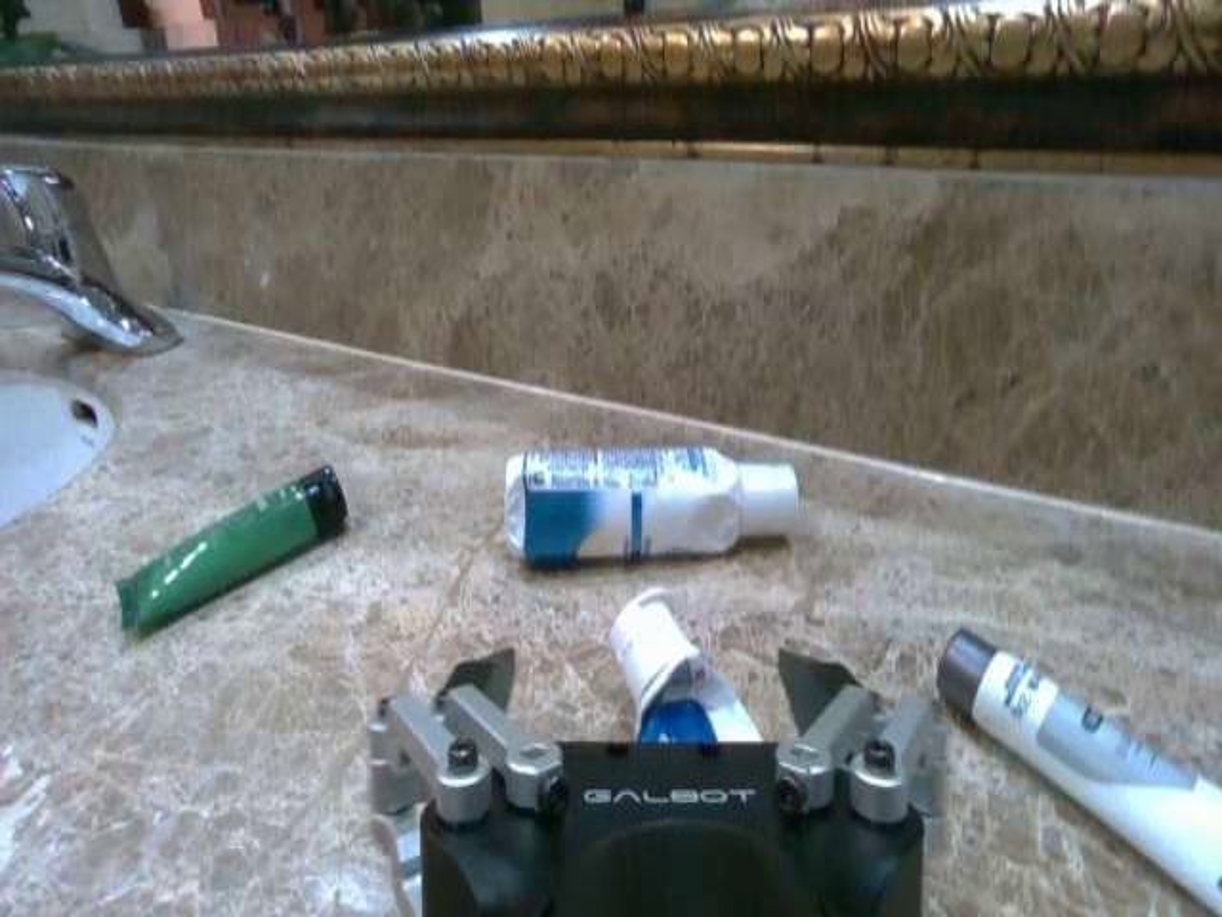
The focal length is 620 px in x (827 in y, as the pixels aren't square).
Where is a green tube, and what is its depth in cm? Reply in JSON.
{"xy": [230, 551], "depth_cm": 29.7}
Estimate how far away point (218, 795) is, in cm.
21.5
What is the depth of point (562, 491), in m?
0.286
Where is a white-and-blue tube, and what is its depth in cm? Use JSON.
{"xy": [650, 652], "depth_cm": 21.7}
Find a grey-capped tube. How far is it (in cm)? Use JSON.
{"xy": [1089, 755], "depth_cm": 19.3}
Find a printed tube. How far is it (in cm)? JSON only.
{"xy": [638, 501], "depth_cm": 28.7}
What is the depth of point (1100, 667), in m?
0.243
